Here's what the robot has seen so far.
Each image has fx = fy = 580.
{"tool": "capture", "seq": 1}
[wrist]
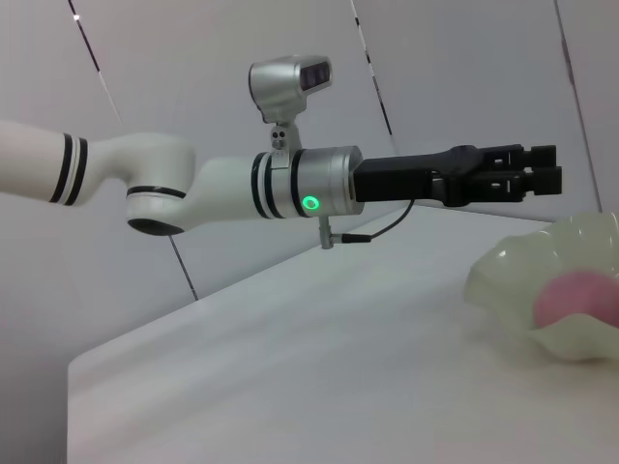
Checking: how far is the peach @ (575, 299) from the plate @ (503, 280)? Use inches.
3.9
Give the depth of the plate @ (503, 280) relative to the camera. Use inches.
20.8
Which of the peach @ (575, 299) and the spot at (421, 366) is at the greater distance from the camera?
spot at (421, 366)
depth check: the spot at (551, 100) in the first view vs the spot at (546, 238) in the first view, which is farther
spot at (551, 100) in the first view
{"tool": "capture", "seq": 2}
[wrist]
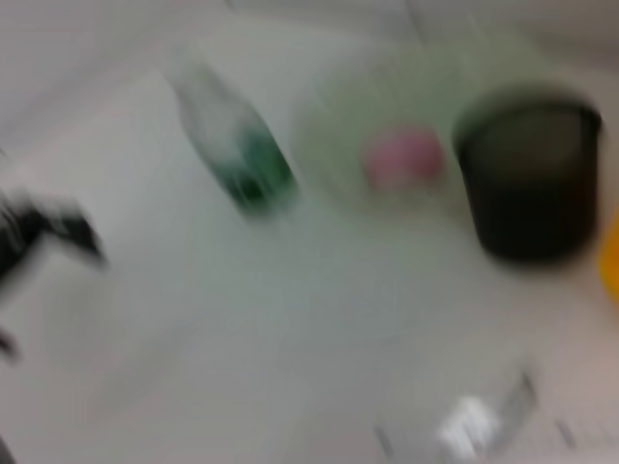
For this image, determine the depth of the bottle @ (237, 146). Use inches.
17.8
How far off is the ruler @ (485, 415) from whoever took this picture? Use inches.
13.6
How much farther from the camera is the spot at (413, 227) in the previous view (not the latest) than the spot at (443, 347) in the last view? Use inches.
20.6
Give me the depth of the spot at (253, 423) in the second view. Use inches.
15.6
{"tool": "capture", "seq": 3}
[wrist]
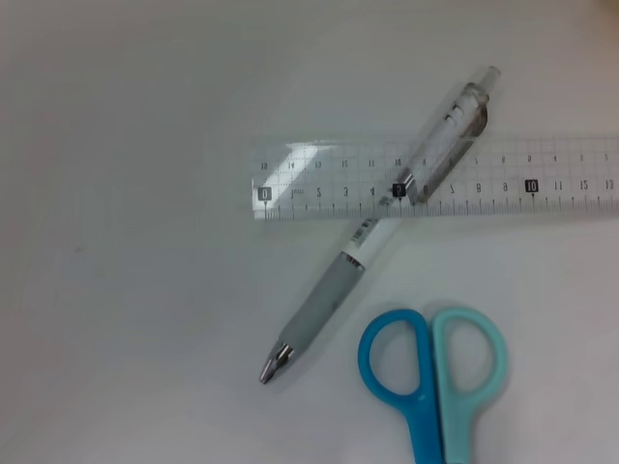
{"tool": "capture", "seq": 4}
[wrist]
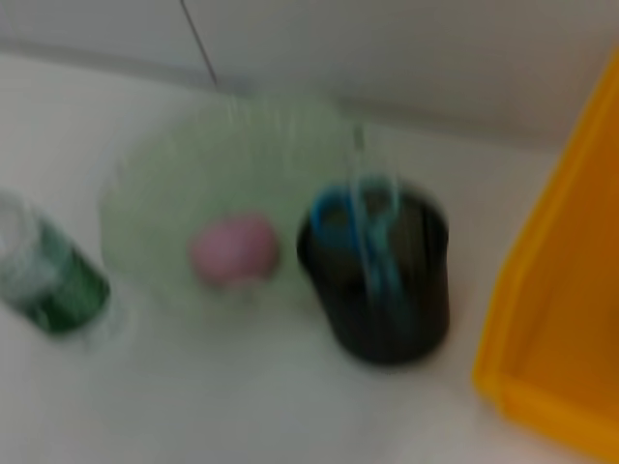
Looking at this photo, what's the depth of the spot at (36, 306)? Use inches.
14.9
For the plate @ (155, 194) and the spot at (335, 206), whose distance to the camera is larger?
plate @ (155, 194)
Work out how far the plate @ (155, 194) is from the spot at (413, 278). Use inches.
9.8
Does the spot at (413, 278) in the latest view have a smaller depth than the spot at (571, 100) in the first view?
yes
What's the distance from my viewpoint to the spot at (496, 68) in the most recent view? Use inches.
17.5
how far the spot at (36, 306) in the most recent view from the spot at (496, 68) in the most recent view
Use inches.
14.3
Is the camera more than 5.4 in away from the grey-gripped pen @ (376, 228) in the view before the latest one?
yes
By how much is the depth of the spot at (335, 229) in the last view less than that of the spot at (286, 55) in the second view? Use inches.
16.1
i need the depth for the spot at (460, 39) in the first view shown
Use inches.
29.4
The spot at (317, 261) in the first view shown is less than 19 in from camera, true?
no
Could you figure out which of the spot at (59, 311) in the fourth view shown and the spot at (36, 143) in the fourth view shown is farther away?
spot at (36, 143) in the fourth view shown
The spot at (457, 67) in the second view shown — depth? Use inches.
21.7
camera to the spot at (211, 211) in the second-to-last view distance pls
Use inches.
9.2
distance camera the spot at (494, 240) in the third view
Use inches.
8.9
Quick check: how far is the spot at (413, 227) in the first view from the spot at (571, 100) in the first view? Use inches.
13.0
